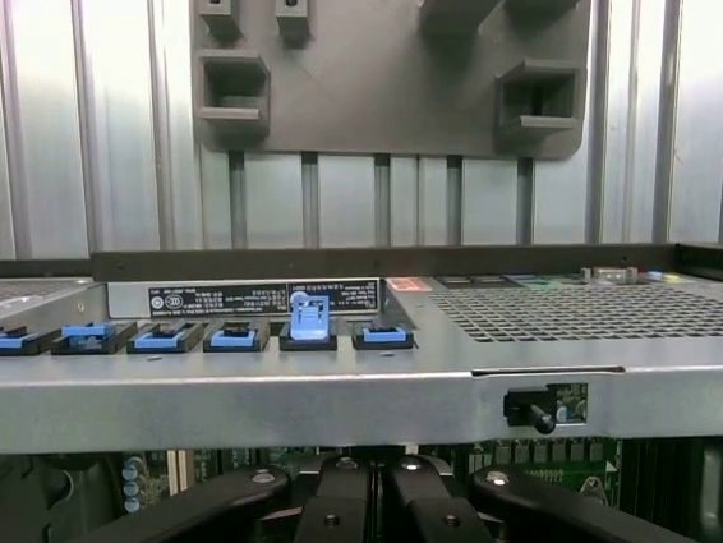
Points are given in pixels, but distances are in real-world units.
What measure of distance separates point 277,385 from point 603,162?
247 mm

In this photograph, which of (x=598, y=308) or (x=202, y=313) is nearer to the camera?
(x=598, y=308)

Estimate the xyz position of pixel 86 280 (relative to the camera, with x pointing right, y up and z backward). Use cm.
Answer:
(-14.7, -0.5, -26.2)

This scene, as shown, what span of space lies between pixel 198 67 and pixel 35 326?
0.431 feet

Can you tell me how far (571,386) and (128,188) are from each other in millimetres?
244

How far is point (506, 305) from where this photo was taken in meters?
0.20

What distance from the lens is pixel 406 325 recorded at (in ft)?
0.56

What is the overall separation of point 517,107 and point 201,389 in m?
0.23

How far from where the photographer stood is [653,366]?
0.394 ft

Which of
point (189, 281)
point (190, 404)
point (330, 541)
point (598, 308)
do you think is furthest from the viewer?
point (189, 281)

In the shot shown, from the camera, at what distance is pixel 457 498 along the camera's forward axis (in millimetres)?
94

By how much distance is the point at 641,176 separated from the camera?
0.943ft

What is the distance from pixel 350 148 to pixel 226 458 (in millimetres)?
180

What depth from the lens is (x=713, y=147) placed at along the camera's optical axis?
288 millimetres

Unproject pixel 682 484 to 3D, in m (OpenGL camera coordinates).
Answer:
(0.181, -0.121, -0.288)

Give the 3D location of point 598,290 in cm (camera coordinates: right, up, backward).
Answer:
(10.5, -0.8, -22.5)

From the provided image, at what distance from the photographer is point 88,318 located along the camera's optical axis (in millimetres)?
240

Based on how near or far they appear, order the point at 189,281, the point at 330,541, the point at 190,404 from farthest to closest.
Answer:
the point at 189,281 → the point at 190,404 → the point at 330,541

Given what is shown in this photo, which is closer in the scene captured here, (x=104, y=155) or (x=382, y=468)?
(x=382, y=468)

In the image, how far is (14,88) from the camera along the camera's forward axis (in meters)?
0.26

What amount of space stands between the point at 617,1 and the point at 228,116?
0.22 meters

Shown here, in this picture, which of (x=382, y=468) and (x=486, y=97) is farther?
(x=486, y=97)

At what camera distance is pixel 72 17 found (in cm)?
25.7
